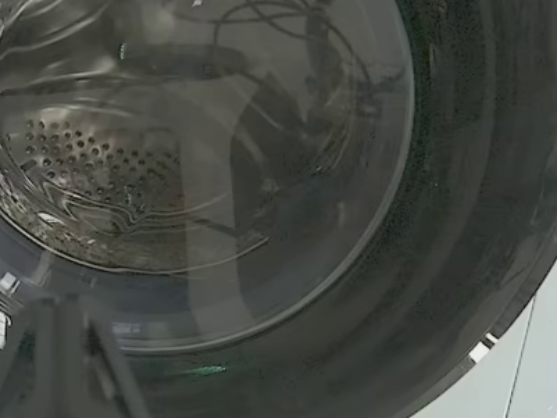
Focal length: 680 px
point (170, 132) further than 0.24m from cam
yes
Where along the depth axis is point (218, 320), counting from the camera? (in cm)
It's 43cm away.
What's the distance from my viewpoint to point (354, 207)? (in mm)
Roughly 416mm.
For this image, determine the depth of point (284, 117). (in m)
I'd say 0.40m.
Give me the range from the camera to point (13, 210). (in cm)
I'd say 40cm.
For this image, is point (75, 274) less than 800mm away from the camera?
yes
